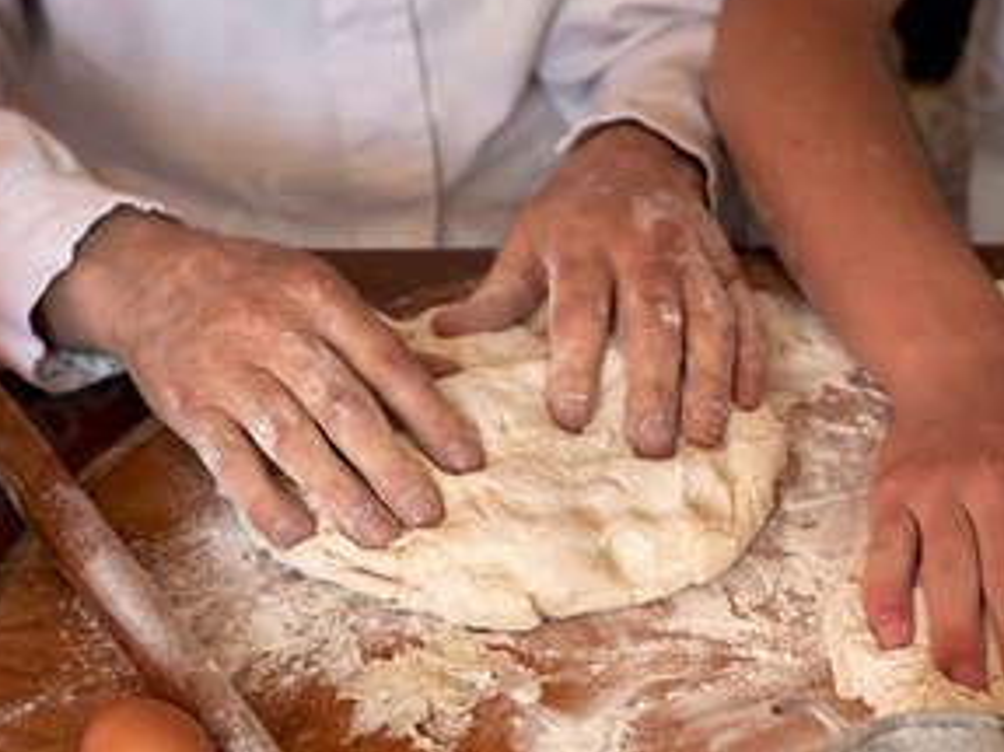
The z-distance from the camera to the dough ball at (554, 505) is 849 mm.
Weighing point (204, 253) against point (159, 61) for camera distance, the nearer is point (204, 253).
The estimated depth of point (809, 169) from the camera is 973 mm.
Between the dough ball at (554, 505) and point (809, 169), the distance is 232 mm.
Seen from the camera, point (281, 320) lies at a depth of 852 mm.
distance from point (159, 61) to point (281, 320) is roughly 317 mm
